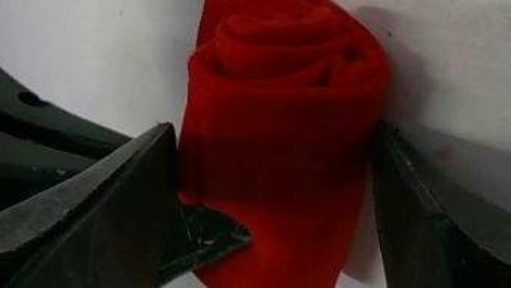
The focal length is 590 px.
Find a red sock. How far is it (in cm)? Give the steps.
Position in the image: (286, 72)
Edges: (182, 128), (366, 168)
Size in pixels = √((366 - 182)² + (168 - 128)²) = 188 px
Real size ≈ 4.6 cm
Depth = focal length × real size / size in pixels = 590 × 4.6 / 188 = 14.4 cm
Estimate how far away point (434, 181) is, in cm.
10.6
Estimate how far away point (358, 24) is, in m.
0.145
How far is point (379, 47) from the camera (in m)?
0.142
